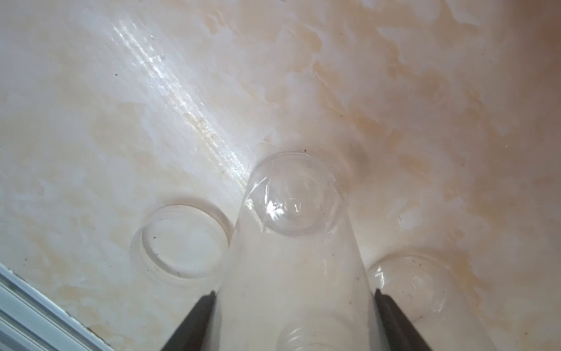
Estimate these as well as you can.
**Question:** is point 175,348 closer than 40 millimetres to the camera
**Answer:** no

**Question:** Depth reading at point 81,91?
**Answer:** 145 millimetres

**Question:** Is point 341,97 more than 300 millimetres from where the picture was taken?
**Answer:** no

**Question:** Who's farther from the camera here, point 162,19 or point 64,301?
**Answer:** point 64,301

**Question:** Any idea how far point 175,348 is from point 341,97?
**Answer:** 114 millimetres

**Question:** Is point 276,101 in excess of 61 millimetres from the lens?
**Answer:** yes

